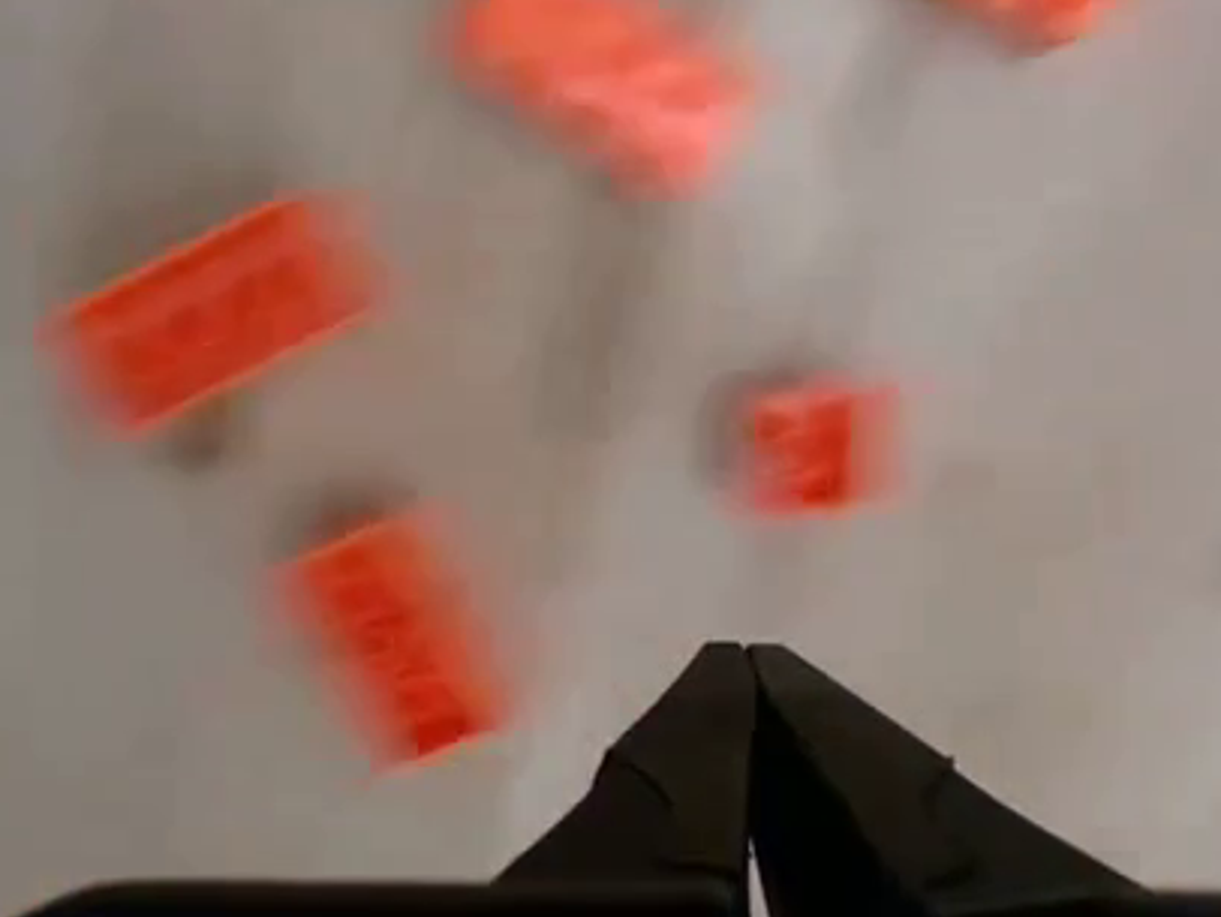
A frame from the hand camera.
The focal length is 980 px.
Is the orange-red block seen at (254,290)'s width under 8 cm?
Yes.
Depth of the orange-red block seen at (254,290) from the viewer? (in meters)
0.231 m.
